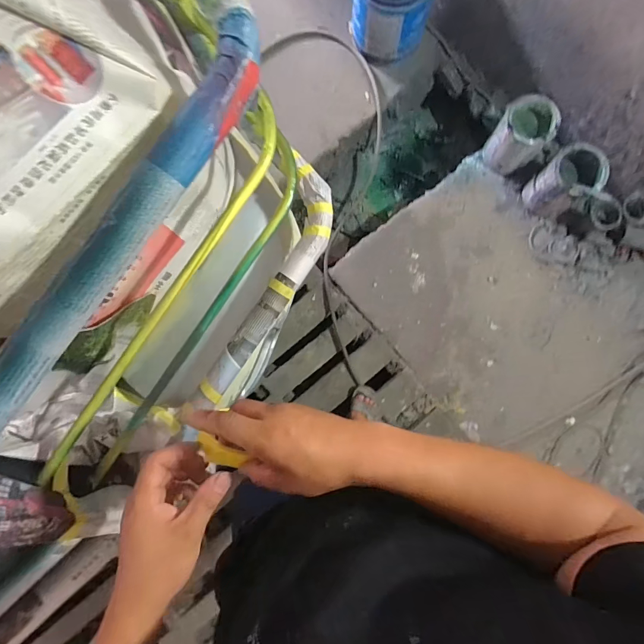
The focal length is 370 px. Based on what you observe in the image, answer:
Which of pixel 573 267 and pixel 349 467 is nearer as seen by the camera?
pixel 349 467

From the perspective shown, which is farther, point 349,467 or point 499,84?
point 499,84

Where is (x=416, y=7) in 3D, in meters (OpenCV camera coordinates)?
(0.313, -1.046, 1.226)

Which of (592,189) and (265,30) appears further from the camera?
(265,30)

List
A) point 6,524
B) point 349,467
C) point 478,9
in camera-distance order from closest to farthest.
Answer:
point 349,467 → point 6,524 → point 478,9

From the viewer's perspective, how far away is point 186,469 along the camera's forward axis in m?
0.358

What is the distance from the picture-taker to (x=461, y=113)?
5.107 feet

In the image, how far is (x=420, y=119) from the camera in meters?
1.670

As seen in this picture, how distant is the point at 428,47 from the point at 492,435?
1574 mm

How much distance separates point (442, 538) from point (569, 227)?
1382mm

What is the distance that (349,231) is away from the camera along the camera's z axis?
1.605 m

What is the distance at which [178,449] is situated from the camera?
0.337 metres

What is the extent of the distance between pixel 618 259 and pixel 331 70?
1281 mm

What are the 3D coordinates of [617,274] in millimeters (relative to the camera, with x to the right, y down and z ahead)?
(1088, -176, 1357)

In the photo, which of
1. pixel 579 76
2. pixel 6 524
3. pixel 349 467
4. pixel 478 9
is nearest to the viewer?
pixel 349 467

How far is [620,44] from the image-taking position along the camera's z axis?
1067mm

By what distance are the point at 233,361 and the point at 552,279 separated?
1288 millimetres

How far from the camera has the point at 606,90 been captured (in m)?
1.152

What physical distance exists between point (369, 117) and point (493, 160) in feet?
1.653

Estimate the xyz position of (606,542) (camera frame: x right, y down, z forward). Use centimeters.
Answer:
(20.2, 15.7, 26.2)

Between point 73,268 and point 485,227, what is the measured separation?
1.363m

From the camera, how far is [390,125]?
1.554 meters

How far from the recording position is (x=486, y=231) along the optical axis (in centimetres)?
135.8
